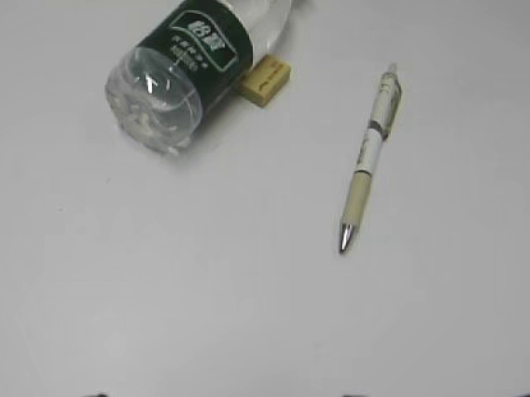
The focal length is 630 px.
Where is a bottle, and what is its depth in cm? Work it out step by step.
Location: (203, 47)
Opposite edges: (163, 21), (236, 84)
Size in pixels = √((236 - 163)² + (84 - 21)²) = 96 px
Actual size ≈ 5.6 cm
Distance = focal length · actual size / size in pixels = 630 · 5.6 / 96 = 36.8 cm
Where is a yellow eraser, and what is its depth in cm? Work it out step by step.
Location: (268, 75)
Opposite edges: (248, 99), (281, 62)
Size in pixels = √((281 - 248)² + (99 - 62)²) = 50 px
Actual size ≈ 3.4 cm
Distance = focal length · actual size / size in pixels = 630 · 3.4 / 50 = 42.8 cm
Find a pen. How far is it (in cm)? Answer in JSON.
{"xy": [388, 97], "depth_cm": 40.6}
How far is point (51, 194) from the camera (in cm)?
38.4
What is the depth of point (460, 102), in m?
0.41
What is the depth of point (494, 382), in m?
0.33
